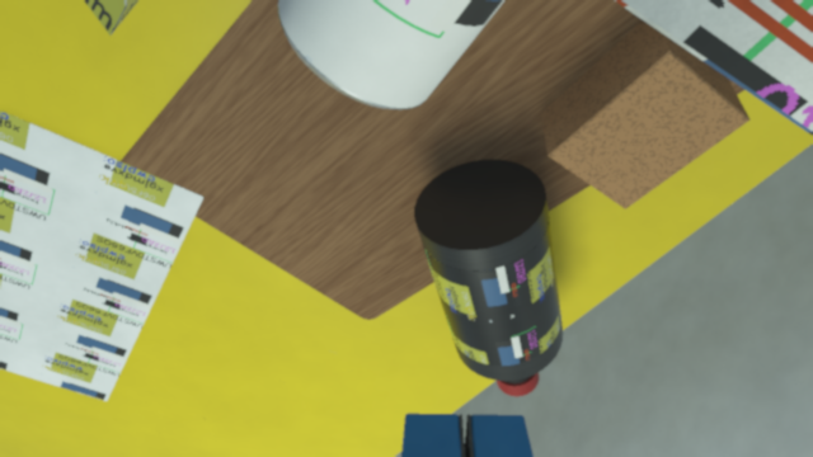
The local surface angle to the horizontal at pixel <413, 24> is 9 degrees.
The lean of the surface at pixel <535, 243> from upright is 40 degrees.
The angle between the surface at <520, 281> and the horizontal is 28 degrees.
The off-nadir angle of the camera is 45 degrees.
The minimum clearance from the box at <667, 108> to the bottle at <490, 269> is 2 centimeters.
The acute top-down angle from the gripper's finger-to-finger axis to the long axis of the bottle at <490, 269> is 76 degrees.
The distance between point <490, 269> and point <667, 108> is 11 centimeters.
